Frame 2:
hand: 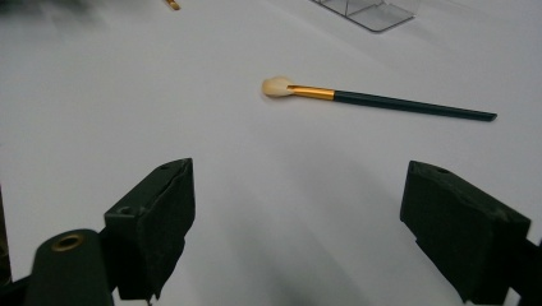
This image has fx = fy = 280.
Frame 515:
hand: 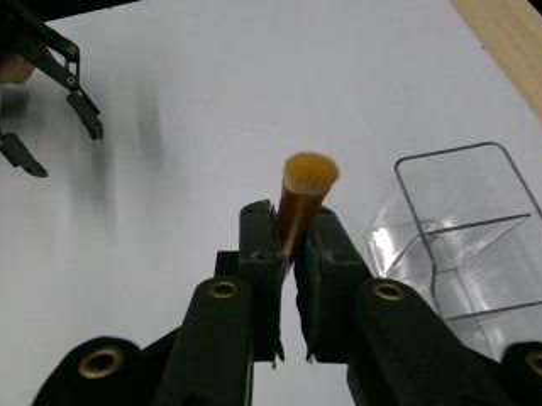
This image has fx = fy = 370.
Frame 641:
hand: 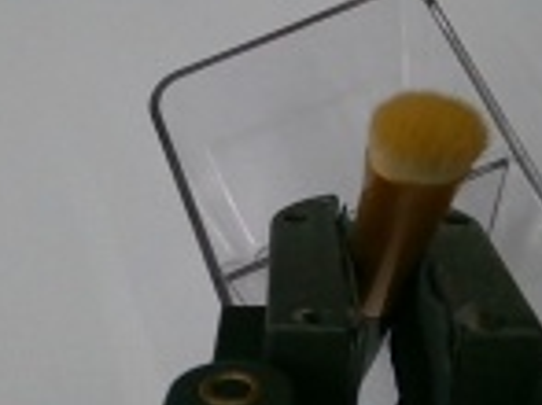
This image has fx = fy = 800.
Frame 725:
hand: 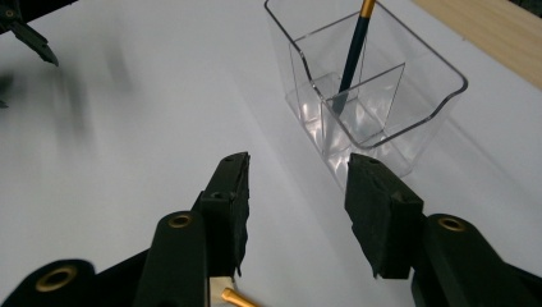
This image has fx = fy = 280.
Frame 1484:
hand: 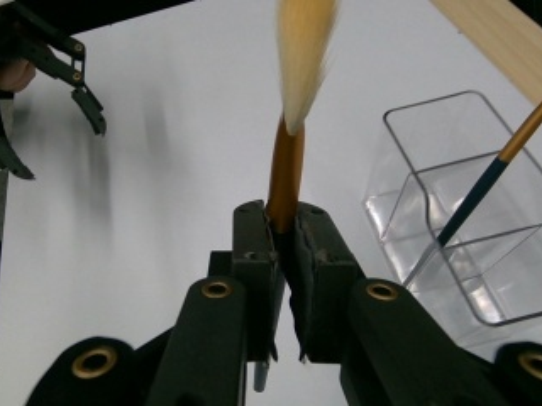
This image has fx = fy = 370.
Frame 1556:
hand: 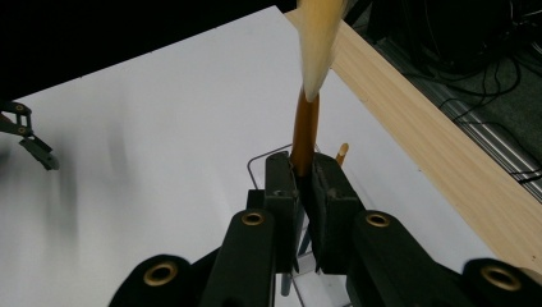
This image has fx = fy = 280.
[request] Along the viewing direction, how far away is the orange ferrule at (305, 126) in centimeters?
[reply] Roughly 9.0cm.
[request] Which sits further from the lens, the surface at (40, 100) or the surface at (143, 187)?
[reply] The more distant is the surface at (40, 100).
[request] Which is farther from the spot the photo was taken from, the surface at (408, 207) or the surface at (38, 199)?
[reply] The surface at (38, 199) is further away.
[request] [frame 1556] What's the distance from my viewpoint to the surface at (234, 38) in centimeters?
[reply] I'd estimate 48.9cm.
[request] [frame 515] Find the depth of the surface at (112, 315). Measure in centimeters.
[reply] 27.5cm or so.
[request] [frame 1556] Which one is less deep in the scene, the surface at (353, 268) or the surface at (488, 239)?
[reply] The surface at (353, 268) is the nearer one.
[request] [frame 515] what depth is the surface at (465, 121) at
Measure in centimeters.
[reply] 34.2cm from the camera.
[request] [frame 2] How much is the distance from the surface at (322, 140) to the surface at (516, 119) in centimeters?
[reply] About 13.2cm, straight-line.
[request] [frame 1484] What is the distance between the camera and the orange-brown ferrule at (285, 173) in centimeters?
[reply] It's 9.2cm away.
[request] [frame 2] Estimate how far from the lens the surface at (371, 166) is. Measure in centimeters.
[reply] About 16.8cm.
